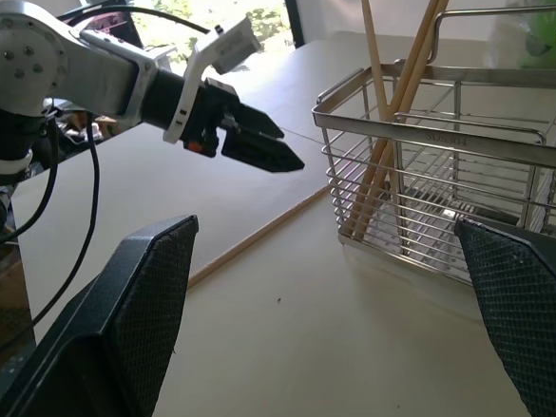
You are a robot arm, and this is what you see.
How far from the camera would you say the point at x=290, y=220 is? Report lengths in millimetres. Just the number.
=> 398
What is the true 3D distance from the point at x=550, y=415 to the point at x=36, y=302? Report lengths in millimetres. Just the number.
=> 447
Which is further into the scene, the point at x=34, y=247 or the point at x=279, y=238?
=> point at x=34, y=247
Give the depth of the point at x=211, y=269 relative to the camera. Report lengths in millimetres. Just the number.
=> 364
